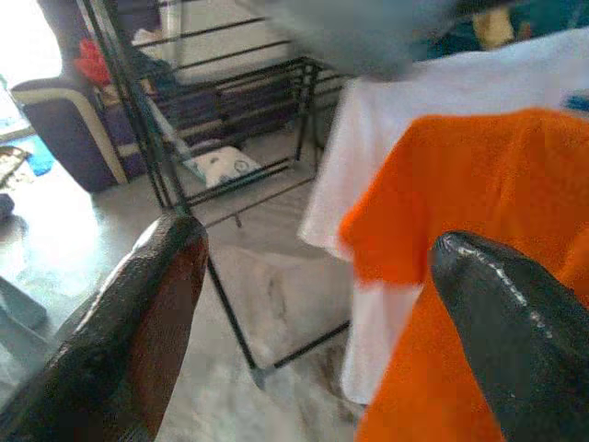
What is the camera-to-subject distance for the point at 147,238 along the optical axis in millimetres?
80

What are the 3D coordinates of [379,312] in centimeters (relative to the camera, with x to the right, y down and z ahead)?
(11.4, 13.0, 52.1)

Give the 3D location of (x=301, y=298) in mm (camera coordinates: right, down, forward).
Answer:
(9, 225, 1058)

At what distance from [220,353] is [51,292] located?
638 mm

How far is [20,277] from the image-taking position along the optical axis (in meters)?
1.245

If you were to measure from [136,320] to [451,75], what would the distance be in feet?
1.055

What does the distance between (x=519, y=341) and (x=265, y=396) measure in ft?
2.905

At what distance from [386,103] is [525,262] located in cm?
29.0

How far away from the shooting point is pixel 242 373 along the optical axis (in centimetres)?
90.4

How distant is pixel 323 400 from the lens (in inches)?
33.01

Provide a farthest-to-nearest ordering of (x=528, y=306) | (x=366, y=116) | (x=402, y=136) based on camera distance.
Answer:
1. (x=366, y=116)
2. (x=402, y=136)
3. (x=528, y=306)

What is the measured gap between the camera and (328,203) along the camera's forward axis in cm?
45.1

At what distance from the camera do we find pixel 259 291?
1.096 meters

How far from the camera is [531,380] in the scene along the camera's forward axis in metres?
0.065

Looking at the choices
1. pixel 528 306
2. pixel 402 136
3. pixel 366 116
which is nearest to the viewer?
pixel 528 306

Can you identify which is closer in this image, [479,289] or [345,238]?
[479,289]

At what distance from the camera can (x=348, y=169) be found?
1.329ft

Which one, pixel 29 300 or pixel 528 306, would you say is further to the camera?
pixel 29 300

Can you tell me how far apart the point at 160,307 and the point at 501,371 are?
6.7cm

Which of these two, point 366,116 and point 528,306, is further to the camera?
point 366,116

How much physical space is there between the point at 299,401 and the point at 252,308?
0.293 m

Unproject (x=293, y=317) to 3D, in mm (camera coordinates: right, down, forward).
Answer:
(-13, 265, 1014)

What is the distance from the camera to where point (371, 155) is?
0.375 meters
